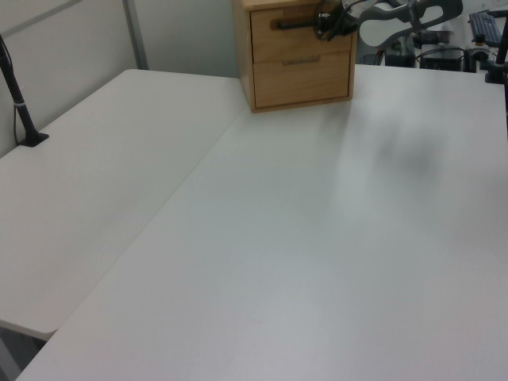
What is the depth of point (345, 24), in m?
1.311
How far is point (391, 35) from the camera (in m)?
1.118
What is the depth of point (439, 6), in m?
1.012
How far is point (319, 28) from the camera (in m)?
1.377
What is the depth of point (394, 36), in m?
1.116
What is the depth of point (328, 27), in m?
1.368
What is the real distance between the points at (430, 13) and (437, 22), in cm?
2.5
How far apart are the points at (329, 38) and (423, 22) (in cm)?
42.2
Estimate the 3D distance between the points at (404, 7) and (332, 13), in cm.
28.9
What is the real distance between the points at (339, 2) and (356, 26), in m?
0.113
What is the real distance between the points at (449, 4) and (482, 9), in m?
0.069
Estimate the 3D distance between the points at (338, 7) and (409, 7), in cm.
27.7
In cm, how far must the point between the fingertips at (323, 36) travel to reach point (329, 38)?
2.0
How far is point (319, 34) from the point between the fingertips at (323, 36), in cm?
3.0
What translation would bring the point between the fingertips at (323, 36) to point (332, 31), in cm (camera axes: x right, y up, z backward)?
2.5, 0.9, 2.2
